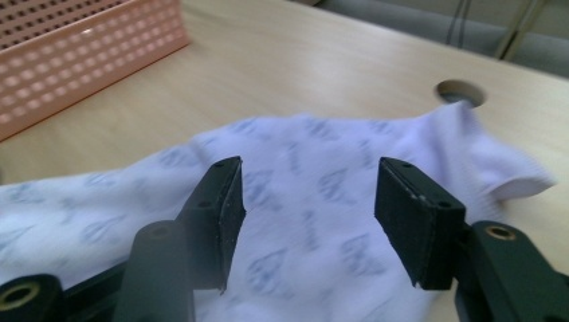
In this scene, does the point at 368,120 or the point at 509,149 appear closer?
the point at 509,149

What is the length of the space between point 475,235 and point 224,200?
0.059 meters

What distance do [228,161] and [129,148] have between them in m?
0.248

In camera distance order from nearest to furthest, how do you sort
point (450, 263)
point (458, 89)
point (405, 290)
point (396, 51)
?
1. point (450, 263)
2. point (405, 290)
3. point (458, 89)
4. point (396, 51)

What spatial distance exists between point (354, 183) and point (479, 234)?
0.565 feet

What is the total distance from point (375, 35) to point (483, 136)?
0.225 m

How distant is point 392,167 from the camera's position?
9.2 cm

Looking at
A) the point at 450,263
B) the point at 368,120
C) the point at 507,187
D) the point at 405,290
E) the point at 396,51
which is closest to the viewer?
the point at 450,263

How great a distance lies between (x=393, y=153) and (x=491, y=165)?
0.236 feet

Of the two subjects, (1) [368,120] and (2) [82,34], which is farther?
(2) [82,34]

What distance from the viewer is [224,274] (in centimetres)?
7.5

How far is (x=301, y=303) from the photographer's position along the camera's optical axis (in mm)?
186

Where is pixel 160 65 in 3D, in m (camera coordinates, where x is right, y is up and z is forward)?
(-0.171, 0.132, 0.402)

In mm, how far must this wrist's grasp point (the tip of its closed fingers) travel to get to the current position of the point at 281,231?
114

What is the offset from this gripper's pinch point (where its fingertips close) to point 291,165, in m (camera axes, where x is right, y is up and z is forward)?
(-0.002, 0.002, 0.136)

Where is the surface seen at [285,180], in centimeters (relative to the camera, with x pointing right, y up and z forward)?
(0.1, -1.6, 24.1)

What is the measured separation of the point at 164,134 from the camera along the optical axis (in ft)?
1.012

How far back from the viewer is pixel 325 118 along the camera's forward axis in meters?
0.302

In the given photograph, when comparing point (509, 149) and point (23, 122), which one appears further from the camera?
point (23, 122)

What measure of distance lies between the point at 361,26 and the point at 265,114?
22.7cm

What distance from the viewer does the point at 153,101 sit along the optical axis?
34.9 cm

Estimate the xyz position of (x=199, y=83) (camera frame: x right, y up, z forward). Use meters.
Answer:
(-0.106, 0.096, 0.364)

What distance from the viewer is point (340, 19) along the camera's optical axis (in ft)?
1.451

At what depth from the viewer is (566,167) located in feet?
0.791

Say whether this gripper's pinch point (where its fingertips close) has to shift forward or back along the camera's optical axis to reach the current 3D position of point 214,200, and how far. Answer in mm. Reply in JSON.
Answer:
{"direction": "back", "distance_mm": 40}

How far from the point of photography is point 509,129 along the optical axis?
0.273 m

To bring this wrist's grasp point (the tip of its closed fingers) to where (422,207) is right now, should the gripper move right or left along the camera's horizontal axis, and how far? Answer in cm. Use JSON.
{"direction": "right", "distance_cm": 2.6}
